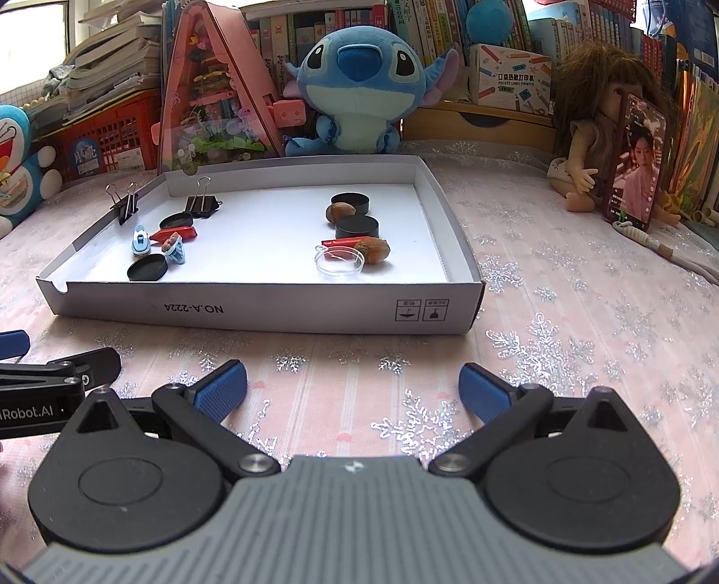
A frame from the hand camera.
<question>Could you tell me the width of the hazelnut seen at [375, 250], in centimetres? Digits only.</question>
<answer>2</answer>
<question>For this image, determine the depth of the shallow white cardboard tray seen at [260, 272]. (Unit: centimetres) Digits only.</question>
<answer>22</answer>
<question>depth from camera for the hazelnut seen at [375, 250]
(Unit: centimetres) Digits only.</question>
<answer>22</answer>
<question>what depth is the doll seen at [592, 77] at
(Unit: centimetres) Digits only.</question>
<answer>27</answer>
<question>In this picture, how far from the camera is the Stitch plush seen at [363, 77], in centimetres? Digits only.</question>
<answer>31</answer>
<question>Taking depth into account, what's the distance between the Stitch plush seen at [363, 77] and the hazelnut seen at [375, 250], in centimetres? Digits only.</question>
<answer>21</answer>
